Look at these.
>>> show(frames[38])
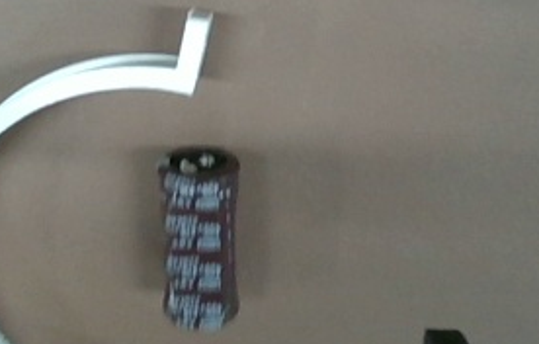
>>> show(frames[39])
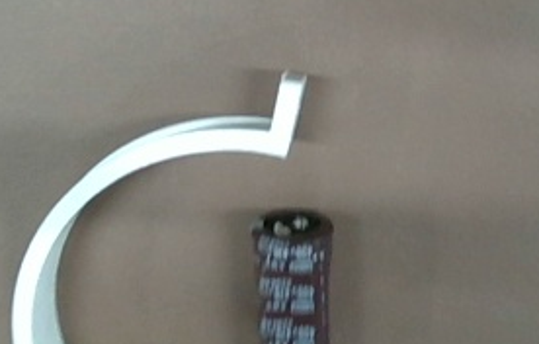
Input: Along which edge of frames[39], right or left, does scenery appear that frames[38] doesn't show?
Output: Left
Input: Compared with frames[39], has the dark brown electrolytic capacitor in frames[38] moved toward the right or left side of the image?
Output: Left
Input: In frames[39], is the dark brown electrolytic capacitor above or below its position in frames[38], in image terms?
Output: Below
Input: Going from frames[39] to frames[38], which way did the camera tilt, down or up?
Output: Down
